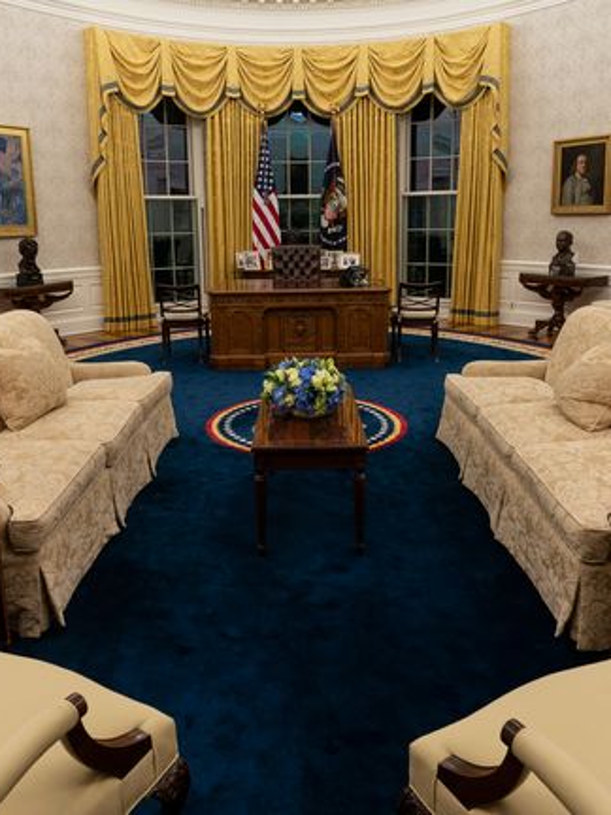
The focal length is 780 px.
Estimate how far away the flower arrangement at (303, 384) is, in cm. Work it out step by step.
Edges: (261, 386), (346, 386)
True size ≈ 39.2 cm
Size in the image = 346 - 261 = 85 px
Depth = focal length * true size / size in the image = 780 * 39.2 / 85 = 359.7 cm
